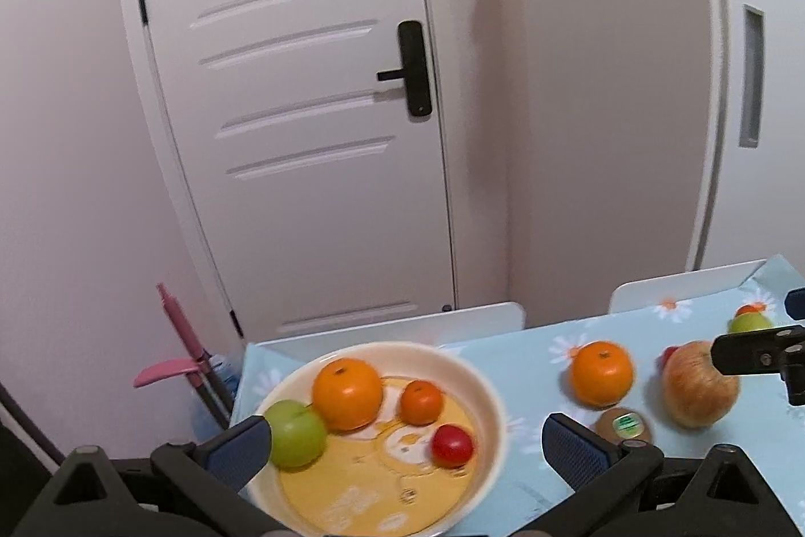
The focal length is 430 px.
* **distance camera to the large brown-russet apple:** 27.3 cm
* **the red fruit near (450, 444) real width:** 3.1 cm
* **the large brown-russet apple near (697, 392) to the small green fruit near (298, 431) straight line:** 30.9 cm
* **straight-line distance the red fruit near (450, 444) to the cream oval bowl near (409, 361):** 10.6 cm
